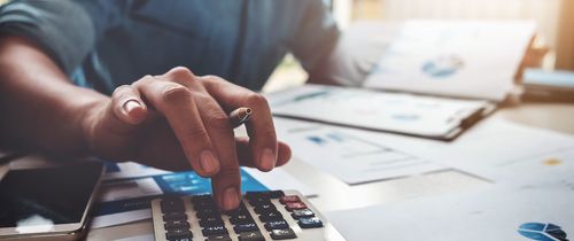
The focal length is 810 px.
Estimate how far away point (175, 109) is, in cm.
58.4
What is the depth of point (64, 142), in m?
0.71
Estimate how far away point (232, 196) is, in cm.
57.3
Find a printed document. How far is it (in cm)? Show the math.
Pixel: (454, 57)
Edge pixels: (372, 70), (526, 48)
Span in pixels = sqrt((526 - 372)^2 + (70 - 48)^2) = 156 px
Real span ≈ 21.3 cm
Depth = focal length * real span / span in pixels = 810 * 21.3 / 156 = 110.6 cm
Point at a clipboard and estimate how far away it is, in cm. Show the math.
Pixel: (380, 109)
Edge pixels: (268, 98), (493, 111)
Span in pixels = sqrt((493 - 268)^2 + (111 - 98)^2) = 225 px
Real span ≈ 26.2 cm
Depth = focal length * real span / span in pixels = 810 * 26.2 / 225 = 94.3 cm
